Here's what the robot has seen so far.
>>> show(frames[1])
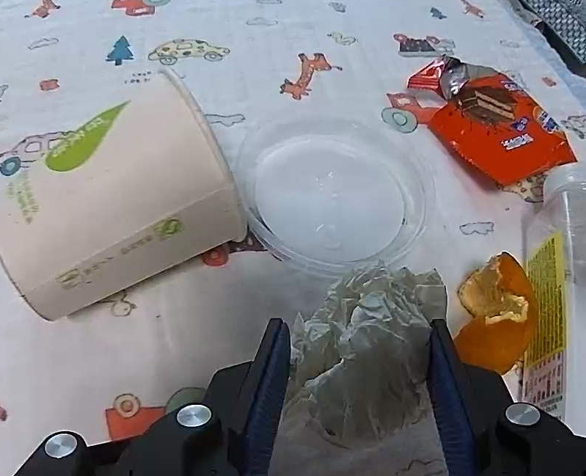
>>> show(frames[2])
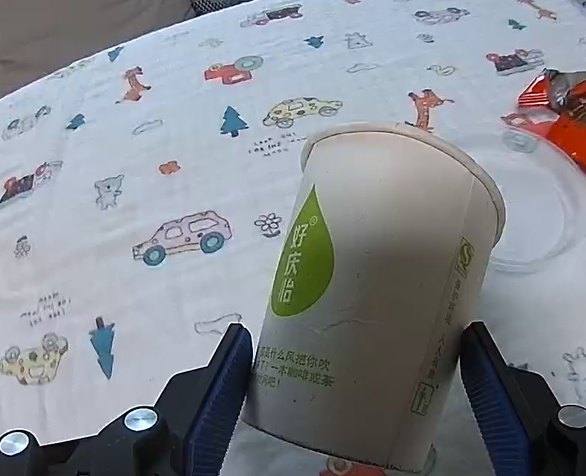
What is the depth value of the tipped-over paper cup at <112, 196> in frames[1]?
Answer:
about 0.135 m
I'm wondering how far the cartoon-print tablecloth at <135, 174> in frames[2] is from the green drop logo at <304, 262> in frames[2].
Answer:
about 0.194 m
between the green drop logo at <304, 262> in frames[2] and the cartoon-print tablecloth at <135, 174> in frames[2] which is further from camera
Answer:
the cartoon-print tablecloth
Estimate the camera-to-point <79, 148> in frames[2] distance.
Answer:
about 0.297 m
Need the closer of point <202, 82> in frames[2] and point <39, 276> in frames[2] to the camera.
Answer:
point <39, 276> in frames[2]
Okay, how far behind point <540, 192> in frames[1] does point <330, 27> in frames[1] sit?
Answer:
about 0.058 m
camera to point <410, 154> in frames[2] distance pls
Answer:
about 0.110 m
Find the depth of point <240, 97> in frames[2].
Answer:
about 0.302 m
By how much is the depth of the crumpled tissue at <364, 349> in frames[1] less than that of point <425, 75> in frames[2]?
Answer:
0.174 m
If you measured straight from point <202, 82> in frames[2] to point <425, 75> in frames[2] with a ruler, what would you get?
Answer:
about 0.164 m
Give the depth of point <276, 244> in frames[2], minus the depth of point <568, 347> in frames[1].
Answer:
0.080 m
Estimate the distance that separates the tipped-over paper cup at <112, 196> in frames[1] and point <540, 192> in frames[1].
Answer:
about 0.233 m
